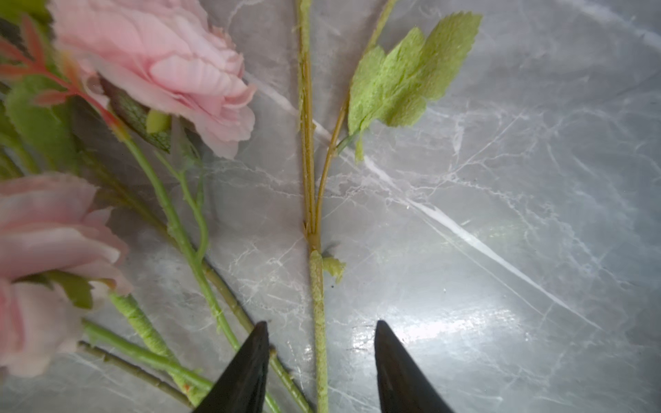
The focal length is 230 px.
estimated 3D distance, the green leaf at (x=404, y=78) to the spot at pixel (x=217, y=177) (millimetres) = 110
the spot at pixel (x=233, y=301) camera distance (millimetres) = 138
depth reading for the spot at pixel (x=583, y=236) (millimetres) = 130
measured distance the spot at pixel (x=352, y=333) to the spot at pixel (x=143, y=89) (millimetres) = 151
